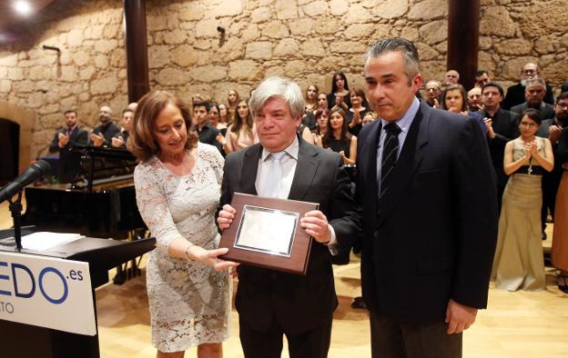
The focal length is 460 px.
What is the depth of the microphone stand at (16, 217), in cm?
148.5
